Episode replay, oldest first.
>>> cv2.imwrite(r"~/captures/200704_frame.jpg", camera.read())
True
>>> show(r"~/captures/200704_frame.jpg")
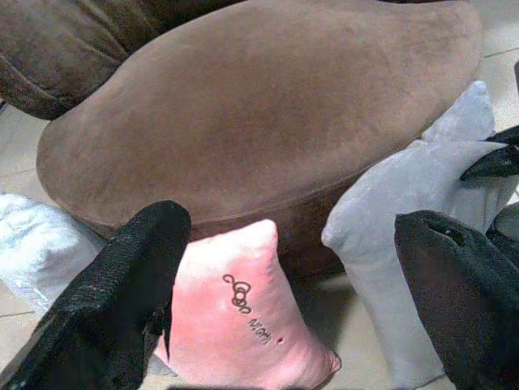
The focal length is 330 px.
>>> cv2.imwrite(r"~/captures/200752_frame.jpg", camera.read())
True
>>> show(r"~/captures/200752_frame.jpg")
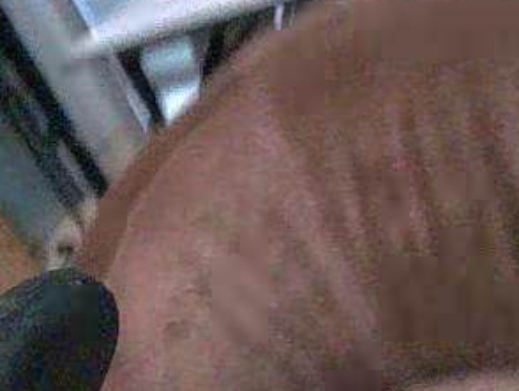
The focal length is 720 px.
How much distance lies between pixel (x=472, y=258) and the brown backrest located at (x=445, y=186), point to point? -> That's roughly 0.071 m.
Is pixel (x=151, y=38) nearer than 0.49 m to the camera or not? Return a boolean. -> False
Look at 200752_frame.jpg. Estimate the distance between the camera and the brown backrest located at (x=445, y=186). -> Somewhere near 0.642 m.
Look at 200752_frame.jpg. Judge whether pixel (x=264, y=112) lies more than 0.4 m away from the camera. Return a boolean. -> True
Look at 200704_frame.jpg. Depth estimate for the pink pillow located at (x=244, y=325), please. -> Roughly 0.413 m.
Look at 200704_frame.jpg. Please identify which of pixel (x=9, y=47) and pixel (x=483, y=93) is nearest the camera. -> Pixel (x=483, y=93) is closest.
